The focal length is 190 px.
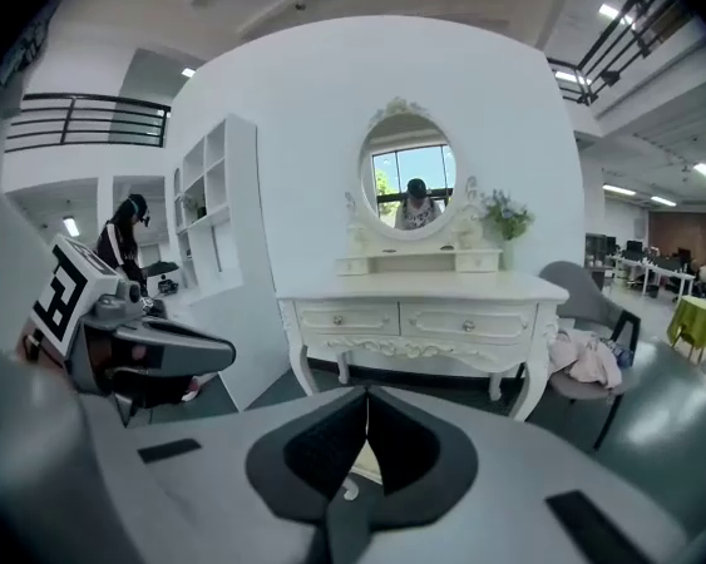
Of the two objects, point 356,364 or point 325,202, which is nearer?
point 325,202

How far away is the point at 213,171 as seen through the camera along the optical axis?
1.054 meters

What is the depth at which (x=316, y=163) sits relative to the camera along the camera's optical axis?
3.151ft

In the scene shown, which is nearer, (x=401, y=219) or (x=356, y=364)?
(x=401, y=219)

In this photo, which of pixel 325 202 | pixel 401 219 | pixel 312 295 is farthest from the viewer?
pixel 325 202

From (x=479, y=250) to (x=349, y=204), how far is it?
2.112 ft

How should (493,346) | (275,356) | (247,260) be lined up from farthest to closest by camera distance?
1. (275,356)
2. (247,260)
3. (493,346)

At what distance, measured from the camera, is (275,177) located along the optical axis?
110.7 cm

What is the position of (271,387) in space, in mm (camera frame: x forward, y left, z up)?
(1233, 615, -778)

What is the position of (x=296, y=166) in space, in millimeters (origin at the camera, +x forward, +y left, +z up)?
(1020, 340, 692)

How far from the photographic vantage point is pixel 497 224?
0.637m

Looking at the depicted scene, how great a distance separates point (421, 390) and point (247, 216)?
1.555 m

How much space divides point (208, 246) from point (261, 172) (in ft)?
2.814

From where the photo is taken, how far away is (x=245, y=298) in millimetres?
1125

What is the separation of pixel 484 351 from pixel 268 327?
1.310m

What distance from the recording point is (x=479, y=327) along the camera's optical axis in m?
0.436

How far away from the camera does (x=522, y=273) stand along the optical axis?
564mm

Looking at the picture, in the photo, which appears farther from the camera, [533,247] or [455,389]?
[455,389]

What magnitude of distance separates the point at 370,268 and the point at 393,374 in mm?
711

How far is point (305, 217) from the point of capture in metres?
1.074

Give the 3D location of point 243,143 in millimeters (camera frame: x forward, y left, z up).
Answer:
(1025, 734, 928)

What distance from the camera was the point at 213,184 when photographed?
1108 millimetres

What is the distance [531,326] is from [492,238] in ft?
1.470
